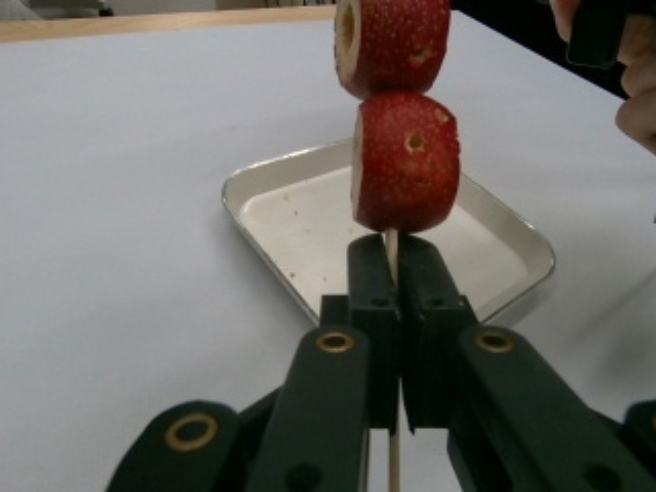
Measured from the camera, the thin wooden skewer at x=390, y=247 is 9.8 cm away.
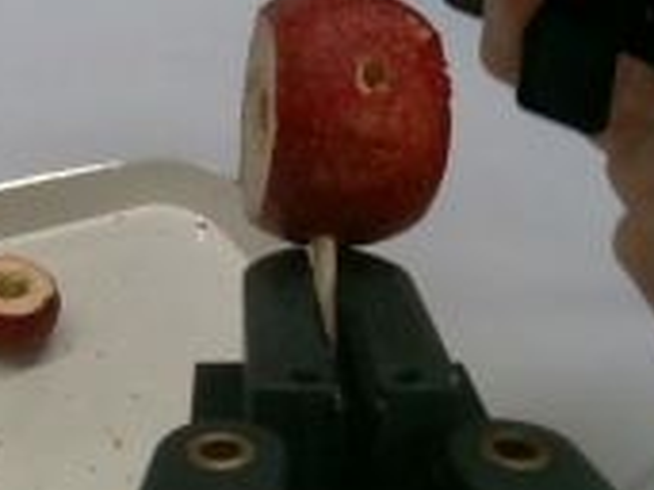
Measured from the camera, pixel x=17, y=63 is 35.7 cm away.
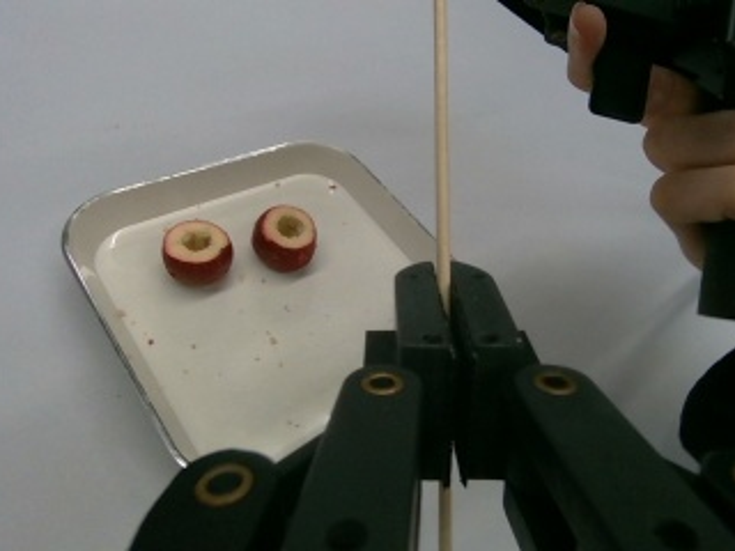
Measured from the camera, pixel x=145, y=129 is 28.7 cm away.
